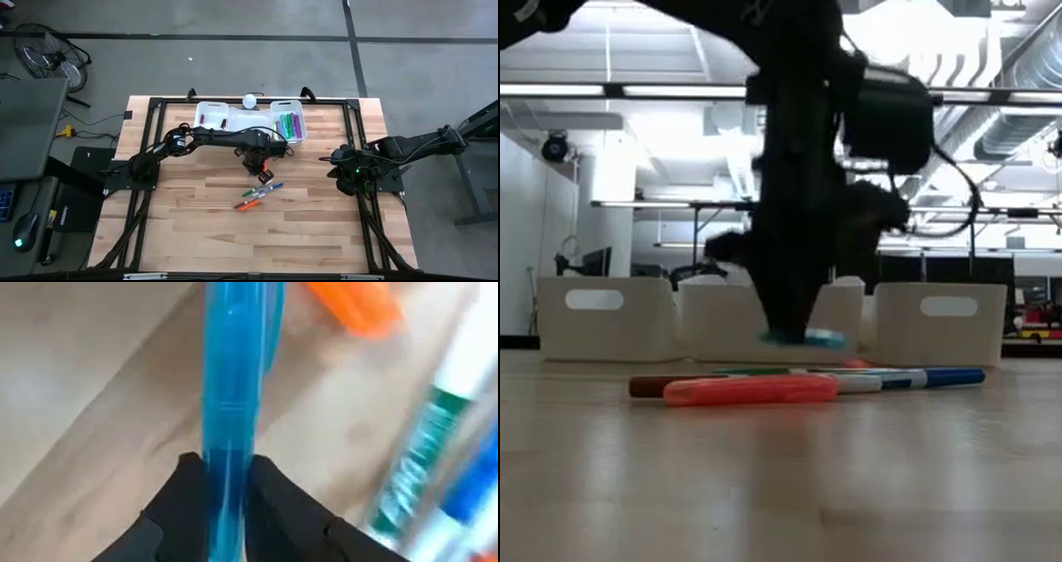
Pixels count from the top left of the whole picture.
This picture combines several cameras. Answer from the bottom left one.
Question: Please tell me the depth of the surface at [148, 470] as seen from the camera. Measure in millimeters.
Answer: The surface at [148, 470] sits about 127 millimeters away.

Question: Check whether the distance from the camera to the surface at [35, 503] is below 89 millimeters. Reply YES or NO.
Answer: NO

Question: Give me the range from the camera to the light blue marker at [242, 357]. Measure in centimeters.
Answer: Looks like 9.0 centimeters.

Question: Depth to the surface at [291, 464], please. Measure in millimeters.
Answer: Roughly 136 millimeters.

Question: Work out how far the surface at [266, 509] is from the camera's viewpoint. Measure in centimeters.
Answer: I'd say 8.1 centimeters.

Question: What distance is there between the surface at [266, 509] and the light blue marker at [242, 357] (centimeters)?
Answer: It's about 2.9 centimeters.

